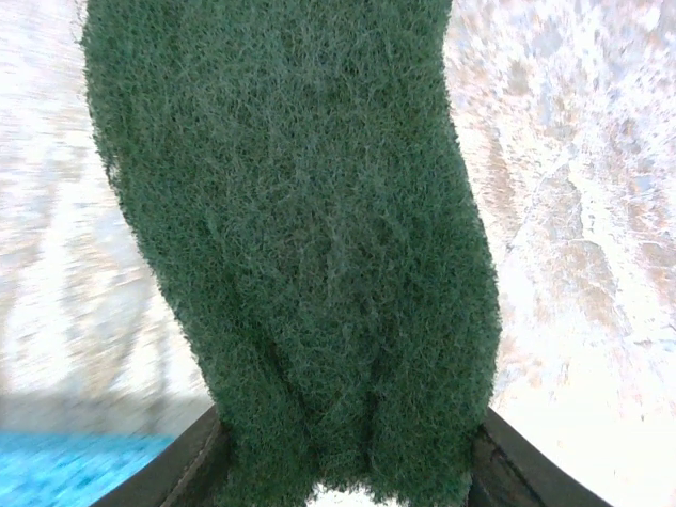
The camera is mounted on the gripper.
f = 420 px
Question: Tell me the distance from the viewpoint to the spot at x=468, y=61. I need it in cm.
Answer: 13.8 cm, roughly.

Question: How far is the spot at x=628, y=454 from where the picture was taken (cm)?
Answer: 13.1 cm, roughly.

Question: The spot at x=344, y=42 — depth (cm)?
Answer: Estimated at 7.1 cm.

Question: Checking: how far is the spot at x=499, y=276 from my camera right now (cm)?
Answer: Roughly 13.5 cm from the viewpoint.

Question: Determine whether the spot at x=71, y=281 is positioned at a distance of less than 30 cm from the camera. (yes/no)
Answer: yes

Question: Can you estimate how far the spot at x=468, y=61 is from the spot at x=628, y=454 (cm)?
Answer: My estimate is 13.7 cm.

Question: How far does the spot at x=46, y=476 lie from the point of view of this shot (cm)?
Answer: Estimated at 12.0 cm.

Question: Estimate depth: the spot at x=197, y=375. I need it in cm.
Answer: Estimated at 13.6 cm.

